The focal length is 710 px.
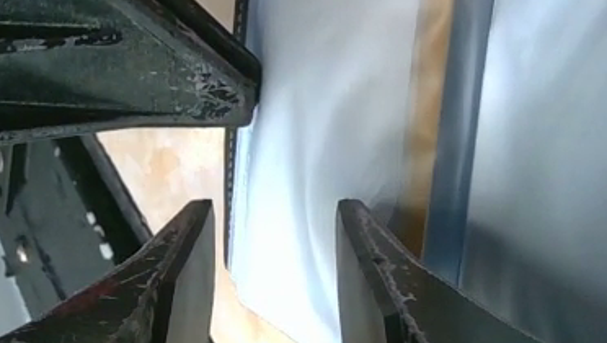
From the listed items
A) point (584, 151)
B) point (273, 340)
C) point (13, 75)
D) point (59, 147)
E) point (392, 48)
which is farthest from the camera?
point (59, 147)

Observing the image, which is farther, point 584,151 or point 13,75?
point 13,75

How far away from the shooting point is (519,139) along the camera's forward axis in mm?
121

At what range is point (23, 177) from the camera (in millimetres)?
375

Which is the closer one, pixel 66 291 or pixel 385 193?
pixel 385 193

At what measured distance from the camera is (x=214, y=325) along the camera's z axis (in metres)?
0.235

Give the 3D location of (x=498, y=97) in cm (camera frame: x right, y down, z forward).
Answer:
(3.4, -1.3, 12.3)

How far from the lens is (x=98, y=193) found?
12.24 inches

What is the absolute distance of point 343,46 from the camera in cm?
15.0

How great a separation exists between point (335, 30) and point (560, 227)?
0.206ft

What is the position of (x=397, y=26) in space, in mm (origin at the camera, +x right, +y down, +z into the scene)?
(18, -28, 137)

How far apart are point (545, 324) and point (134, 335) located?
73 mm

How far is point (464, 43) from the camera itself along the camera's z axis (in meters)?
0.126

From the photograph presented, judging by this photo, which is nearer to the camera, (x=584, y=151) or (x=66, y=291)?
(x=584, y=151)

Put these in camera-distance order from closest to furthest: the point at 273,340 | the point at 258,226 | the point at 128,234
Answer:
the point at 258,226, the point at 273,340, the point at 128,234

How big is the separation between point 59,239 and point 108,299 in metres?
0.270

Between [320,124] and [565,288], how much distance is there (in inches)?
2.53

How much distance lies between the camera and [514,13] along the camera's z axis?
11.8 cm

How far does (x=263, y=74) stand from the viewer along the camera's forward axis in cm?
17.2

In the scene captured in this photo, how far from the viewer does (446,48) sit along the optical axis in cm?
12.9

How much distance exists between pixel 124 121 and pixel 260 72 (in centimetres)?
3.4

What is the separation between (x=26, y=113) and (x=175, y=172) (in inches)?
3.15

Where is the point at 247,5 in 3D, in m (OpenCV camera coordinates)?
(-0.014, -0.042, 0.176)
